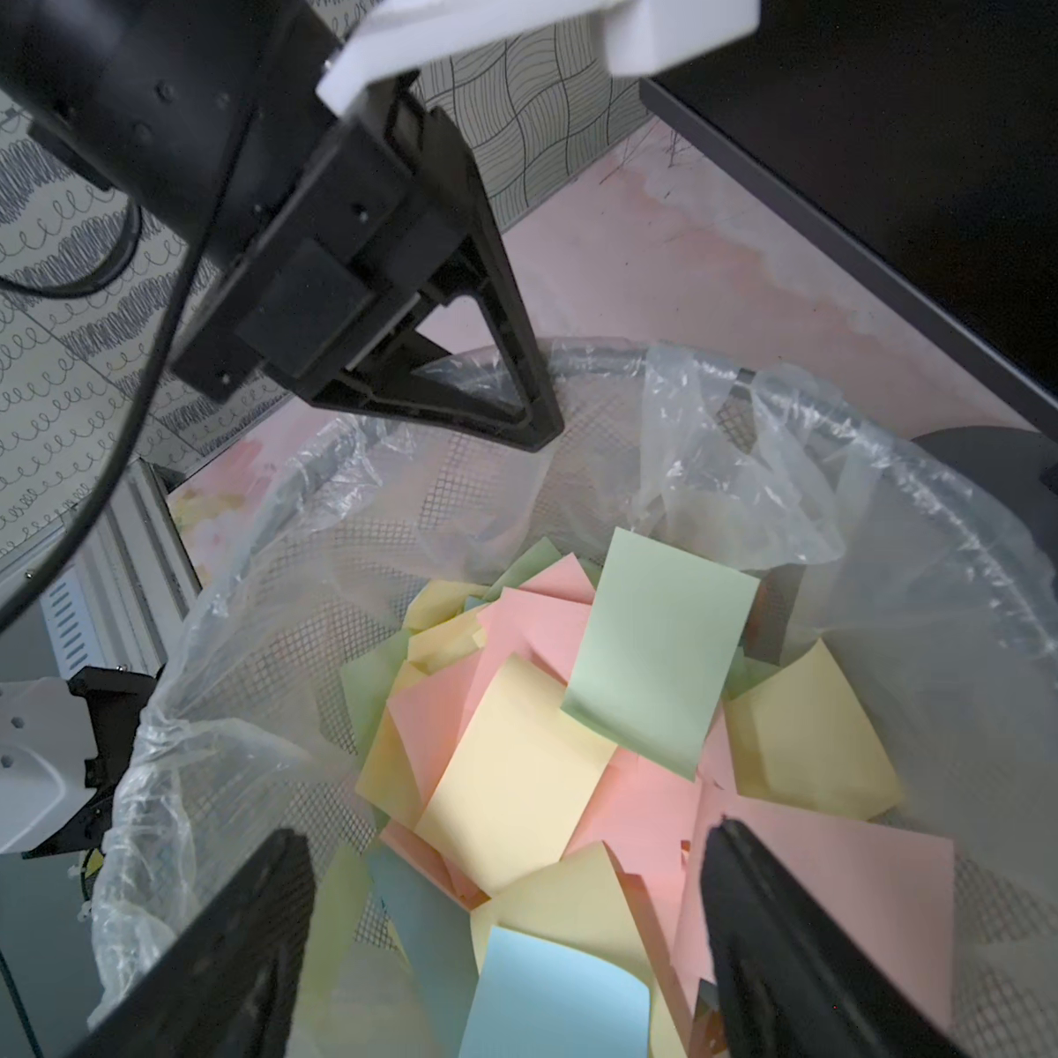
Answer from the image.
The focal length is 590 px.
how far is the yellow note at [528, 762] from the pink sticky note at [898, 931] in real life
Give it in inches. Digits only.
5

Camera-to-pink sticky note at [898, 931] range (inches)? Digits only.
7

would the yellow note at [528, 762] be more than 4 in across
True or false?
False

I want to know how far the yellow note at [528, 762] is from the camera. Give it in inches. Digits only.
9

